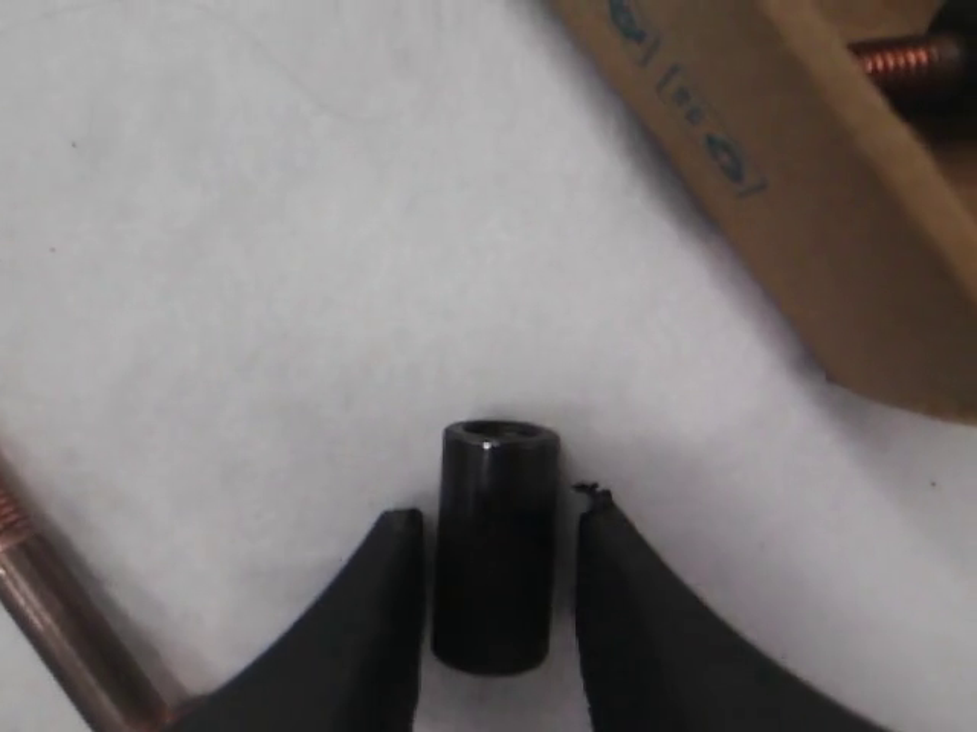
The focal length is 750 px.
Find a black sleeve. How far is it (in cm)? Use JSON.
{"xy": [495, 563], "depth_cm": 11.0}
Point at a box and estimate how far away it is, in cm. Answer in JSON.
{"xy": [762, 197], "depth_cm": 10.1}
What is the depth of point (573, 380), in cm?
12.9
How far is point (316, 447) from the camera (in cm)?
12.8
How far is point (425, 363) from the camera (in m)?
0.128
